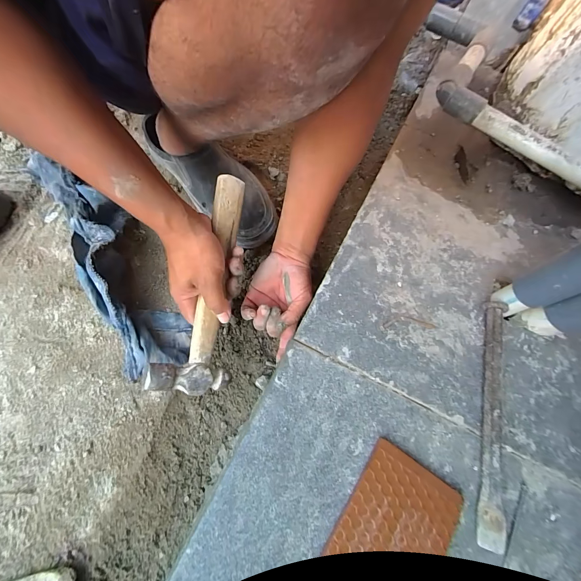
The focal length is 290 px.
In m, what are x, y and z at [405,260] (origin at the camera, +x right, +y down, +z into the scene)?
(0.147, -0.038, 0.376)

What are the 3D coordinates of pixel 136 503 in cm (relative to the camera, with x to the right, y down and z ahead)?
(-17.6, 24.2, 33.5)

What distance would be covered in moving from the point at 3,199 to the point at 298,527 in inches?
23.12

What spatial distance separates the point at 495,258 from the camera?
0.389m

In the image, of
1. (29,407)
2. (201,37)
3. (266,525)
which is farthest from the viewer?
(29,407)

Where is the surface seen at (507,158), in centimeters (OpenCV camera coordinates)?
(34.8, -21.1, 47.2)

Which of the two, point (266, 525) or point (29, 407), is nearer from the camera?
point (266, 525)

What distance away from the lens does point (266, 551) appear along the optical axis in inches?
9.95

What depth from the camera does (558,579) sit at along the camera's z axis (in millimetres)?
264

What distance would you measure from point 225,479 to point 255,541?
5.5 centimetres

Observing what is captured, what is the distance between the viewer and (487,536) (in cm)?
26.2

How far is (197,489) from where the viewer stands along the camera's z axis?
1.187ft

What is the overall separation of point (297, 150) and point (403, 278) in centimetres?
20.3

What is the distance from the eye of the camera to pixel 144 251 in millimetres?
436

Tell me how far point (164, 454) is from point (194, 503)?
0.227 ft

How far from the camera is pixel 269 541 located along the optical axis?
25.6 centimetres

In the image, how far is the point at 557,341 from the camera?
0.349 m

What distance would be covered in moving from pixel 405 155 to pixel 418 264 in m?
0.194

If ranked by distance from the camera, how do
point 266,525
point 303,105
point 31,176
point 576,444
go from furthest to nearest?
point 31,176
point 576,444
point 266,525
point 303,105

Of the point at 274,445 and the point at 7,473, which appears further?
the point at 7,473

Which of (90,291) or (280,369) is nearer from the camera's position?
(280,369)

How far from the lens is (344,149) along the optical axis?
1.082ft

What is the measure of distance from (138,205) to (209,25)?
0.170 metres
